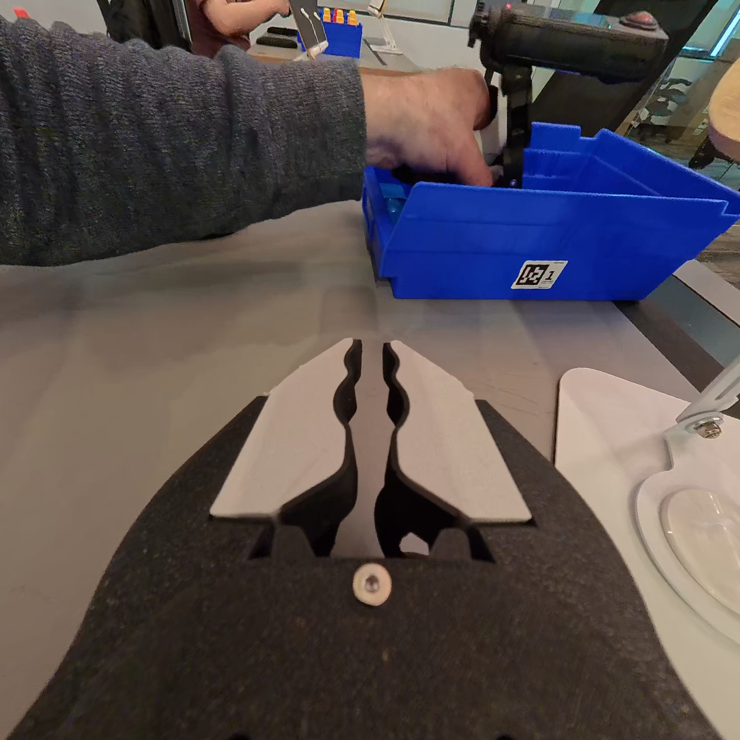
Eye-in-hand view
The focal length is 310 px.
Between the worktop at <160, 360> and the point at <446, 72>, the distance is twelve inches.
Relative to the camera, the point at <66, 182> sits at a depth of eight inches.
The image puts the point at <536, 436> at a depth of eight inches.
Relative to the camera, the worktop at <160, 360> sits at a depth of nine inches.
